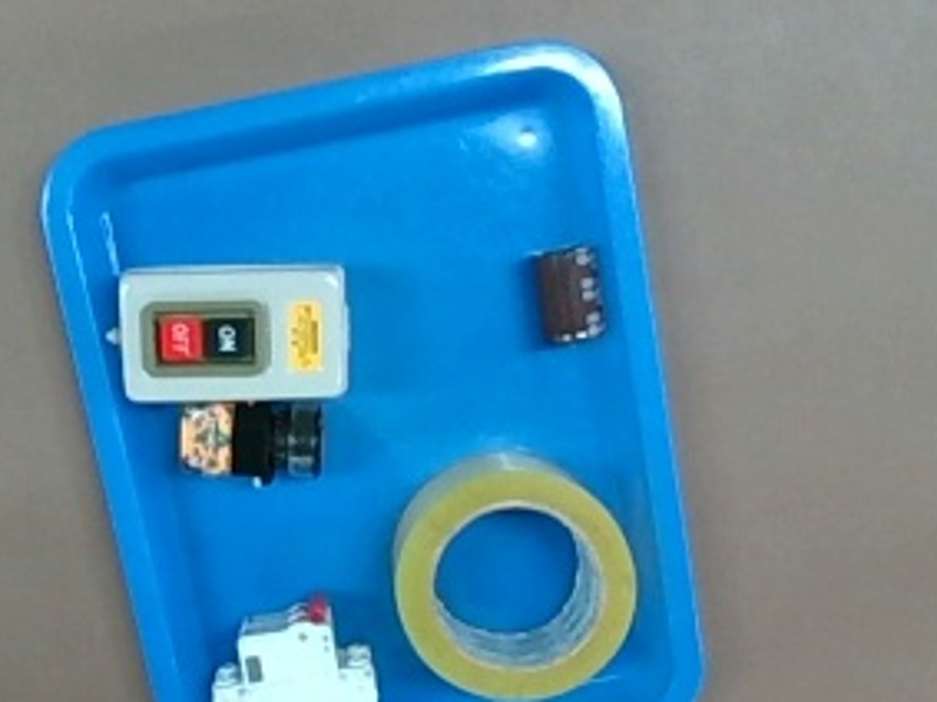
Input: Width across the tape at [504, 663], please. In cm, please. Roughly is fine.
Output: 11 cm.
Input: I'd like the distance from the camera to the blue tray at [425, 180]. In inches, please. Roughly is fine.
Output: 24 in.
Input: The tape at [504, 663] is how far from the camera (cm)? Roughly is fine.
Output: 61 cm.
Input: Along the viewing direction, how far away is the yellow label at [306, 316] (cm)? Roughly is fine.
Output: 56 cm.
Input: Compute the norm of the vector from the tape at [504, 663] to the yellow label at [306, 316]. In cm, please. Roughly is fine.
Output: 19 cm.
